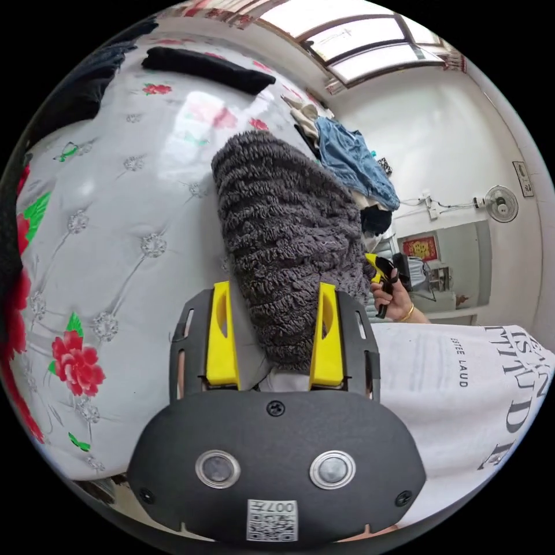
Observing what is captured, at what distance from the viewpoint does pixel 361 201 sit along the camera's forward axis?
56.2 centimetres

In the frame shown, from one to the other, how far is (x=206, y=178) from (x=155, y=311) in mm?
204

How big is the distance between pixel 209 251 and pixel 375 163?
0.92 meters

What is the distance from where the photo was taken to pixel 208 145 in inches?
8.55

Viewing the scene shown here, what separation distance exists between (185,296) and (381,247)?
2062mm

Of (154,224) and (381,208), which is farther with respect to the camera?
(381,208)

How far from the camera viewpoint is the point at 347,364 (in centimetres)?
6.6

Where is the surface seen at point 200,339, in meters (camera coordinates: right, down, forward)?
(-0.039, 0.029, 0.074)

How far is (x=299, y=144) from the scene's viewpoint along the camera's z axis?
0.45 m

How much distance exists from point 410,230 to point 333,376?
81.97 inches

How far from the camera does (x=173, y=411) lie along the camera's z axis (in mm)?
40

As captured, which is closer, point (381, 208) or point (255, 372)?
point (255, 372)

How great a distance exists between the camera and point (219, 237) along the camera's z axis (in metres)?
0.22

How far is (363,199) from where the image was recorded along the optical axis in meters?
0.56

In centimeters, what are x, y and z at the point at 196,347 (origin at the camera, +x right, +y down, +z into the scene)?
(-4.0, 3.2, 7.0)

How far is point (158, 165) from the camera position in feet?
0.51

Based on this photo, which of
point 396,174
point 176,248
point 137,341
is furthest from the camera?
point 396,174

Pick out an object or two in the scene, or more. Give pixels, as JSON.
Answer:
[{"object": "fluffy dark gray knitted scarf", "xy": [288, 242]}, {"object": "long black garment", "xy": [207, 66]}, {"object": "white printed T-shirt", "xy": [462, 381]}]
